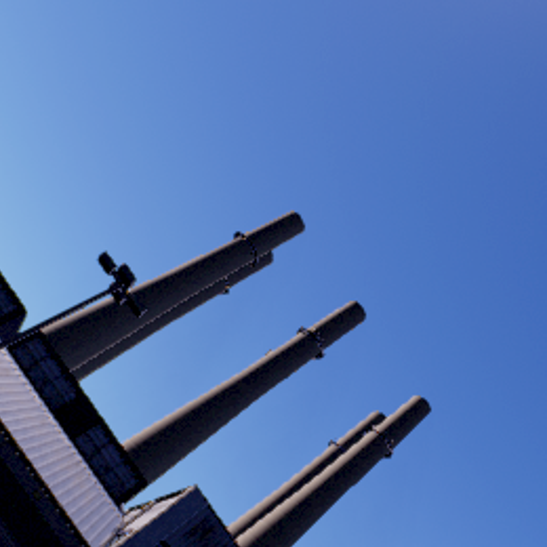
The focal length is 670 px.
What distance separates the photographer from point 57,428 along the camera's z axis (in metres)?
36.8

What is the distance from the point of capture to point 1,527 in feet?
114

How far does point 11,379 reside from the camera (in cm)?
3540

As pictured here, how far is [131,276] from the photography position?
23585mm

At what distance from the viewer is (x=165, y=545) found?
2952 centimetres

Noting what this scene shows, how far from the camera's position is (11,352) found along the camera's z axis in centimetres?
4047

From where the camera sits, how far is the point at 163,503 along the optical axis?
116 feet

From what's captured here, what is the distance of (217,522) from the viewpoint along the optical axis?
30.5 m

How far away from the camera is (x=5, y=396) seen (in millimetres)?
32951
